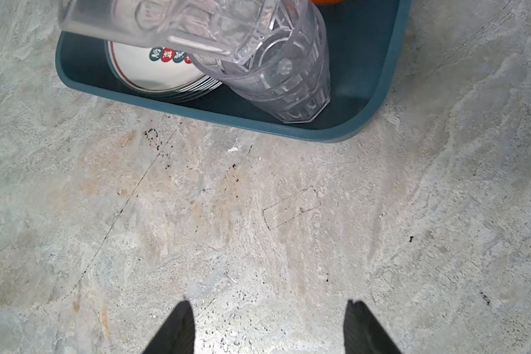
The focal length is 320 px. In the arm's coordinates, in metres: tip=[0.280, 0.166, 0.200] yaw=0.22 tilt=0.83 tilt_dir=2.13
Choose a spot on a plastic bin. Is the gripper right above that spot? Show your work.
Plastic bin: at (144, 102)
Where the gripper would land: (342, 268)
Gap right in the picture ≈ -0.160 m
Gap up in the picture ≈ 0.134 m
Picture right, in the arm's axes = (cos(yaw), sin(yaw)) = (cos(0.22), sin(0.22)) = (0.976, 0.218)
Picture up, in the arm's axes = (-sin(yaw), cos(yaw)) = (-0.218, 0.976)
Move = gap right * picture right + gap up * picture up = -0.160 * (0.976, 0.218) + 0.134 * (-0.218, 0.976) = (-0.185, 0.096) m
New position = tip + move = (0.280, 0.166) + (-0.185, 0.096) = (0.095, 0.262) m
Distance to move = sqrt((-0.185)^2 + 0.096^2) = 0.208 m
Lined up (within 0.02 m)? 0.208 >= 0.02, so no
